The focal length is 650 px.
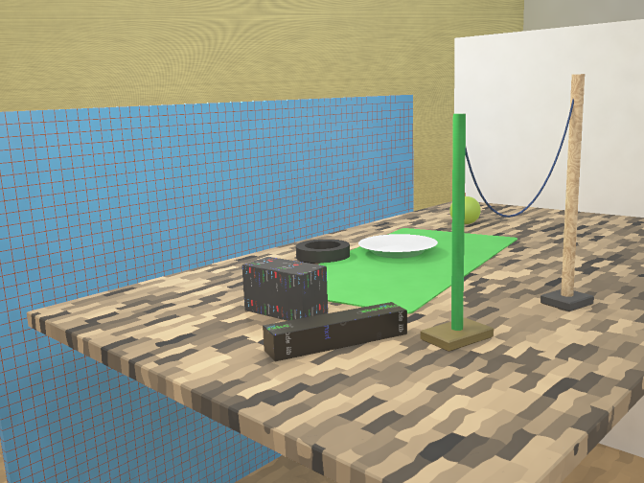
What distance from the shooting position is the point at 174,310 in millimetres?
1045

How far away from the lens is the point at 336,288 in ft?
3.69

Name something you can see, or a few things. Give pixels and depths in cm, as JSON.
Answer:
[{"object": "box", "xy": [333, 331], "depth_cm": 85.7}, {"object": "plate", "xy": [398, 244], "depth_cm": 141.1}]

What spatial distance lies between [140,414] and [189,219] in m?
0.46

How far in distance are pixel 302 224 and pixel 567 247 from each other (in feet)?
2.95

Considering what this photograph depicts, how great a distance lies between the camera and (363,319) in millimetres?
872

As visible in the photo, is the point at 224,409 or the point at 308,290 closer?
the point at 224,409

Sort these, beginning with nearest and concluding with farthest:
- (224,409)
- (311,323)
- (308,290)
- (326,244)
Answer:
(224,409) < (311,323) < (308,290) < (326,244)

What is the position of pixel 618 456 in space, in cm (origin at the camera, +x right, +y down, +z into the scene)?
(81.0, 58.7, 176.7)

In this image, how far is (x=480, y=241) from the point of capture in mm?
1431

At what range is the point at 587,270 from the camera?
3.900 ft

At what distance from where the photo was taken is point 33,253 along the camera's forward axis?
48.83 inches

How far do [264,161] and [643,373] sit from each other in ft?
3.57

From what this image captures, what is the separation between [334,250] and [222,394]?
597 millimetres

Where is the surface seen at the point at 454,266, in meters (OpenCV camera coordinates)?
(0.176, 0.034, 0.856)

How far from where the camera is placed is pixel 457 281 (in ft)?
2.82

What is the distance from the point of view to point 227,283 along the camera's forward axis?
1.19 meters

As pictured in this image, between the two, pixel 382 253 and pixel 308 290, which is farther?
pixel 382 253
